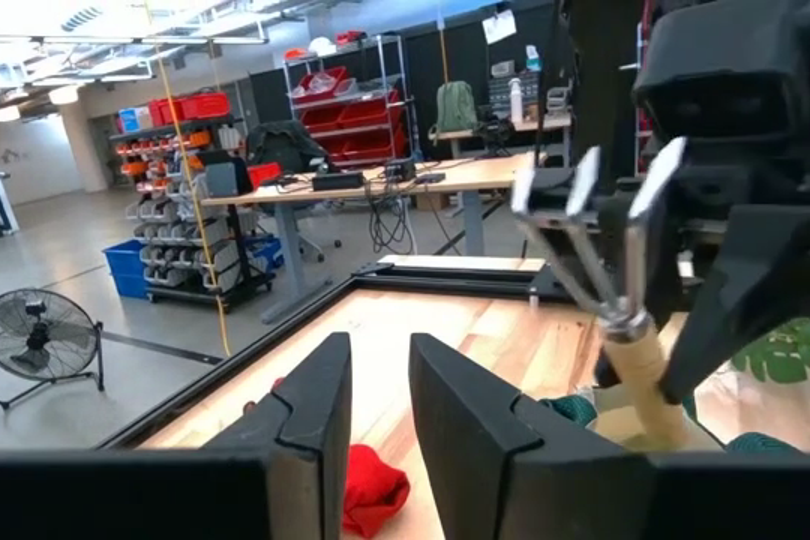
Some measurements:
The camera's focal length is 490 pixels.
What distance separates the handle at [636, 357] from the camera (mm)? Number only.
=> 166
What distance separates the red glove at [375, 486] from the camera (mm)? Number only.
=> 368
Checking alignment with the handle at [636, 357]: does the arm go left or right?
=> right
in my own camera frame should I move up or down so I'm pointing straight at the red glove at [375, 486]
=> down
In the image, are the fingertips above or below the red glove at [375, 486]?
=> above
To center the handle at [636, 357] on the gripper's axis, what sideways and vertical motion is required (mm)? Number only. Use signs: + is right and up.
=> (92, -28)
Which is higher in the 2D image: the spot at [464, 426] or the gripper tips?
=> the gripper tips
